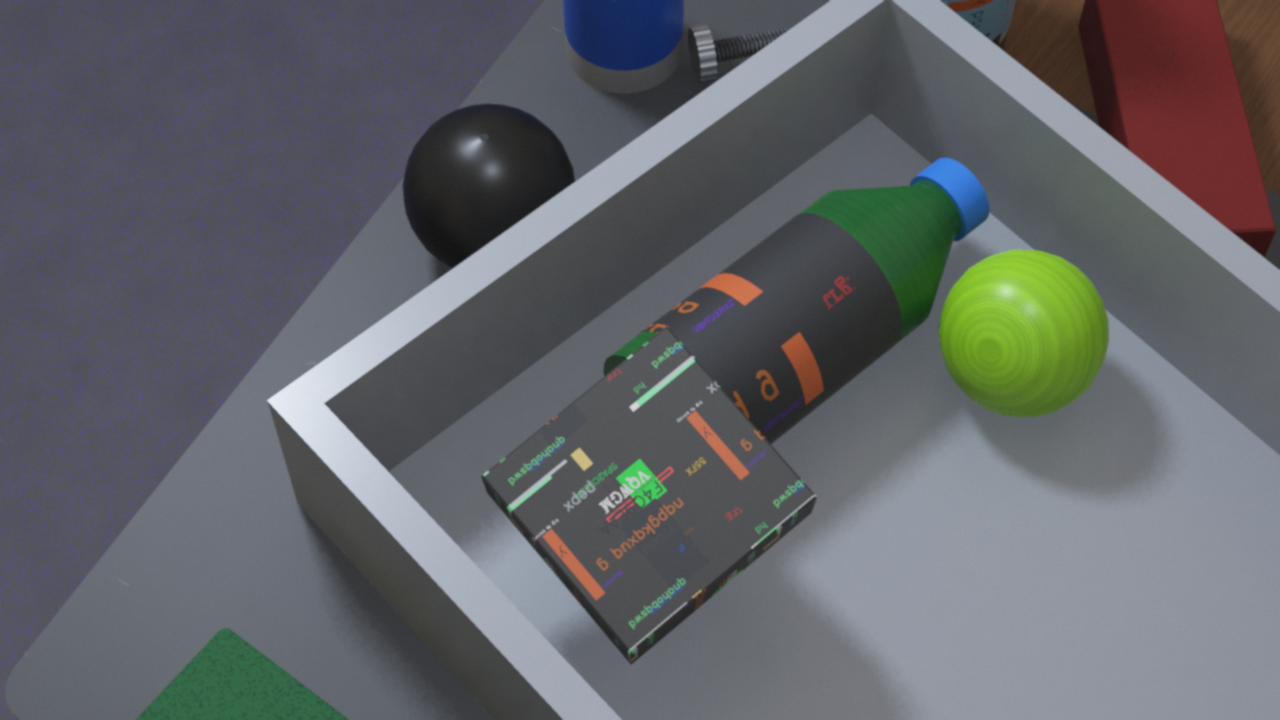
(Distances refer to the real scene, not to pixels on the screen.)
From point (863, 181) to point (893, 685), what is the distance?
0.22 metres

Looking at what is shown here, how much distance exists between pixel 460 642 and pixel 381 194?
4.187ft

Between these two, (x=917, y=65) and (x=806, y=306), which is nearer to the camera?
(x=806, y=306)

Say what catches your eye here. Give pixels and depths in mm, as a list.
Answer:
- block [1178, 104]: 850 mm
- box [649, 494]: 706 mm

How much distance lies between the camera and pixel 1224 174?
0.83 metres

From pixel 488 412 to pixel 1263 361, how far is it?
28.6cm

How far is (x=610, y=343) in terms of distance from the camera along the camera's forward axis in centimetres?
82.7

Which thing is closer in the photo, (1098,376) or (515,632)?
(515,632)

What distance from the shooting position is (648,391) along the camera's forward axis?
0.72 m

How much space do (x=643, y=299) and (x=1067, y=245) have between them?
0.17 metres

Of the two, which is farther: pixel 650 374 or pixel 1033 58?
pixel 1033 58

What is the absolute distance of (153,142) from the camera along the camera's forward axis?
6.528ft

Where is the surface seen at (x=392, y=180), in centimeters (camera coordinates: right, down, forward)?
(-22.7, -16.5, 196.7)

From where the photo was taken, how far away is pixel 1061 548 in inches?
30.76

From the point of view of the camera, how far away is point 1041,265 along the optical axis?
0.77 meters

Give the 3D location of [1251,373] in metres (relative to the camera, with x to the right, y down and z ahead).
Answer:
(0.224, 0.005, 0.785)

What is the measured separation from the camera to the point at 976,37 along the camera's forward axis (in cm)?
81.4

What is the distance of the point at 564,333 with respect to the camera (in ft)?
2.70
